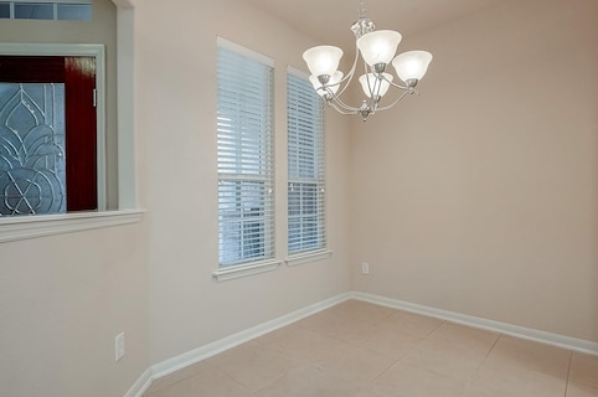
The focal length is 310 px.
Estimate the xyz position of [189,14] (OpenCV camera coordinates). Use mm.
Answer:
(-838, -1418, 2420)

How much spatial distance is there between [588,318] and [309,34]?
363cm

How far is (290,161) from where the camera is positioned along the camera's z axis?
323 cm

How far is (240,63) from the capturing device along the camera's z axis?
279 centimetres

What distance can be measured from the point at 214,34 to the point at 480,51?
8.03 feet

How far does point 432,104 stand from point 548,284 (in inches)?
76.8

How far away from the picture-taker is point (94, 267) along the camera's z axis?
5.39 ft

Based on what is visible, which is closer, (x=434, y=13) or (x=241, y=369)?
(x=241, y=369)

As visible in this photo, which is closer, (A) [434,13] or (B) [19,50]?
(B) [19,50]

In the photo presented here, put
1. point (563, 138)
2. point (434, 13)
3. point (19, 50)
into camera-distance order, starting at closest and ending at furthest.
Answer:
point (19, 50)
point (563, 138)
point (434, 13)

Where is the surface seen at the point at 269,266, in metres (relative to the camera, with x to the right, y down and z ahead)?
(-0.27, 0.64, 2.97)

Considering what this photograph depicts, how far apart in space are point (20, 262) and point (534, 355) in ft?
10.8

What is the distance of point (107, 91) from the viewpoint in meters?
2.12

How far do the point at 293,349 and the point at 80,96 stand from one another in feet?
8.04

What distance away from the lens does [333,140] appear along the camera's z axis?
3687 mm

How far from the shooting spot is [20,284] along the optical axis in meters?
1.23

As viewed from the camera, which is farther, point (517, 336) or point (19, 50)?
point (517, 336)

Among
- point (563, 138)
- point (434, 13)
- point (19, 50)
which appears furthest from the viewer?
point (434, 13)

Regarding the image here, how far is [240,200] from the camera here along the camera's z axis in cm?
278

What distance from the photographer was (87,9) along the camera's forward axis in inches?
87.4

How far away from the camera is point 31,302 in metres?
1.28

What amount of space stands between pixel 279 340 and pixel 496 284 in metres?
2.06

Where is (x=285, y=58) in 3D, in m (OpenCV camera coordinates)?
(-0.12, -1.41, 3.15)
